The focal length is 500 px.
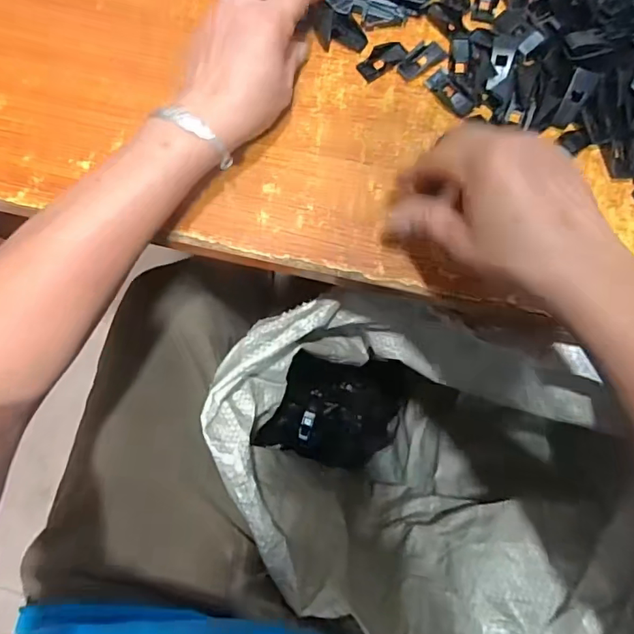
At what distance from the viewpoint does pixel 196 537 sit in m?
0.426

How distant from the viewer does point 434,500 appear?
601 millimetres

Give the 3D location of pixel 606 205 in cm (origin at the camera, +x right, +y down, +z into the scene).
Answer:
(20.7, -8.3, 37.5)

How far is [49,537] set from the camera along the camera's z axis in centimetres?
42.9

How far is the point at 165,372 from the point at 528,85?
14.73 inches

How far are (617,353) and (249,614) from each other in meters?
0.337

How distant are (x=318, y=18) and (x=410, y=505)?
20.10 inches

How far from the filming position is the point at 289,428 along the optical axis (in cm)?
85.0

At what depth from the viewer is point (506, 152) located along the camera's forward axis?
0.254 m

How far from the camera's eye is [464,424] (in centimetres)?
70.7

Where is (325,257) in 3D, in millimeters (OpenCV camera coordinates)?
(4, -44, 360)

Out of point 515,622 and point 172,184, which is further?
point 515,622

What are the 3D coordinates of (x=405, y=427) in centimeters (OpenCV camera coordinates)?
(12.9, 16.1, 81.8)

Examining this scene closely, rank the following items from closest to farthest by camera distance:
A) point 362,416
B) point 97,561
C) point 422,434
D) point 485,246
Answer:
point 485,246 → point 97,561 → point 422,434 → point 362,416

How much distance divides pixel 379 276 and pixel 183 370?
202 millimetres

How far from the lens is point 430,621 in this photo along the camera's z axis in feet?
1.482

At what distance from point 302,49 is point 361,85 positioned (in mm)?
56

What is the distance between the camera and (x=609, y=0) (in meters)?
0.367

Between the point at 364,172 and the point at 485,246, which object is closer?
the point at 485,246

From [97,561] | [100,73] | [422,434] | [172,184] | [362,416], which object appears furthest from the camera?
[362,416]

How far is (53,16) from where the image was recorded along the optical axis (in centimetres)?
37.2

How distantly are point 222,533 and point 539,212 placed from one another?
0.349 metres
